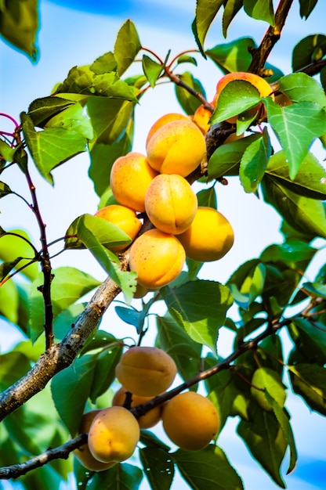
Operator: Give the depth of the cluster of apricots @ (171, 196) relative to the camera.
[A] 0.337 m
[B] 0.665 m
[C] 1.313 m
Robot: B
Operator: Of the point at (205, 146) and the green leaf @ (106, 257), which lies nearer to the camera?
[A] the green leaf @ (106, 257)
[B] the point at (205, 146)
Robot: A
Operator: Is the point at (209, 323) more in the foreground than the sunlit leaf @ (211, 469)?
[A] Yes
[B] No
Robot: A
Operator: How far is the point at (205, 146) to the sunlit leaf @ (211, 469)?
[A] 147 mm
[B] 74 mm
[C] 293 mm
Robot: C
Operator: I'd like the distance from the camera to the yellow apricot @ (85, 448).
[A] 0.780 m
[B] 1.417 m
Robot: A
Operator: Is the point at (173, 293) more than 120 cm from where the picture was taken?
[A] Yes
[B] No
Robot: B
